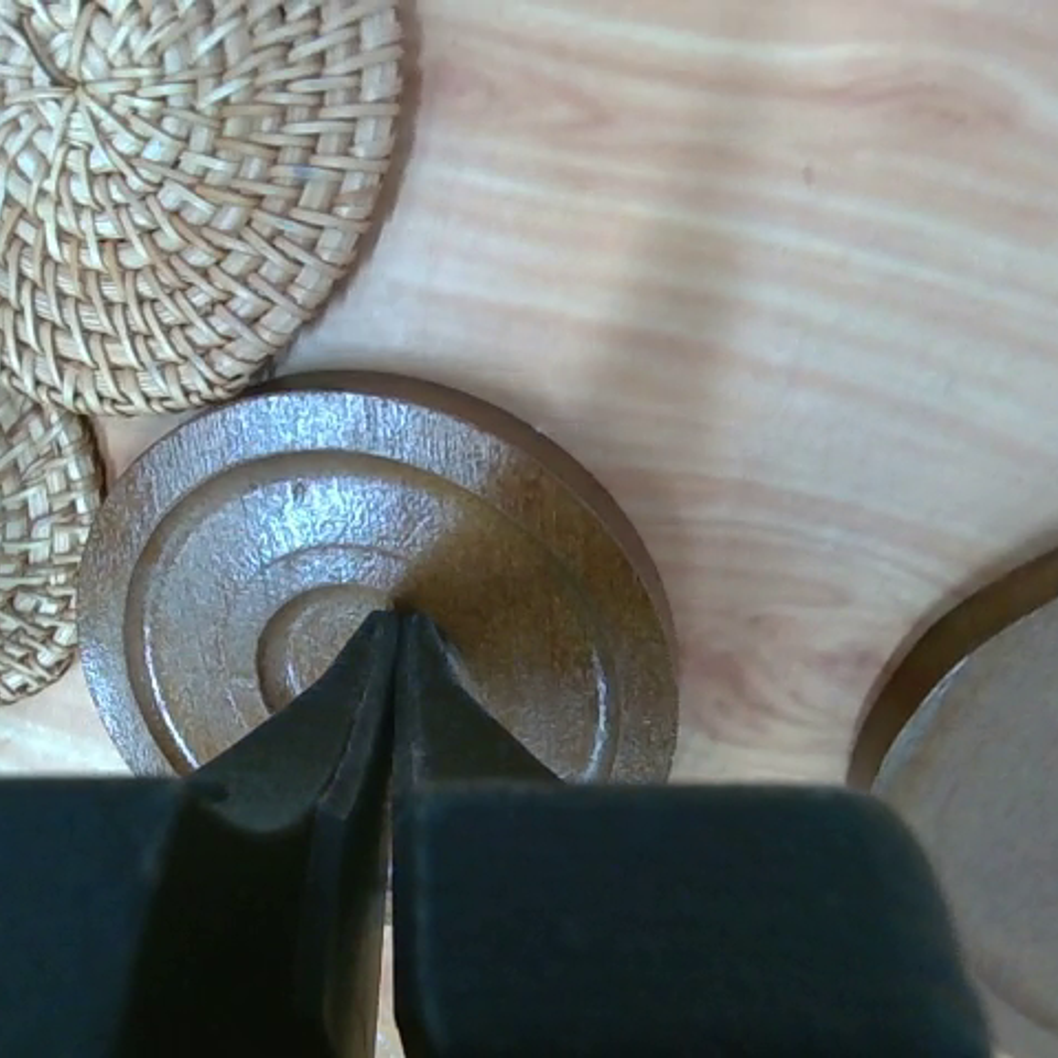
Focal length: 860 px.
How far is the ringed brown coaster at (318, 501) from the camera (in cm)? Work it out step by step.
Actual size ≈ 10.2 cm
Edge pixels: (83, 570), (658, 579)
Apparent size = √((658 − 83)² + (579 − 570)²) = 575 px
Distance from the camera = focal length × actual size / apparent size = 860 × 10.2 / 575 = 15.3 cm
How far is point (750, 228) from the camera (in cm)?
11.7
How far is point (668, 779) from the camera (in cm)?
15.4
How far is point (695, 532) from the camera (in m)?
0.14
